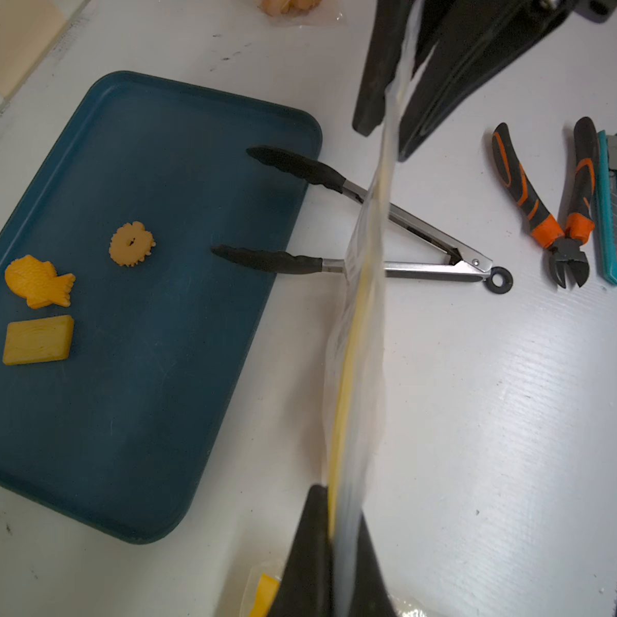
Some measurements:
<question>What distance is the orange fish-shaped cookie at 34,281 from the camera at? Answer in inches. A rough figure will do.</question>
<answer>12 inches</answer>
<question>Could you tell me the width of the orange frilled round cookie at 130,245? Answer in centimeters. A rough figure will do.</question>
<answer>4 centimeters</answer>
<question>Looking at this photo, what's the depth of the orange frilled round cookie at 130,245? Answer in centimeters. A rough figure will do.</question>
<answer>32 centimeters</answer>
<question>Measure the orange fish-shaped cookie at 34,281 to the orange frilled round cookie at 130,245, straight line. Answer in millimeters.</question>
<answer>85 millimeters</answer>
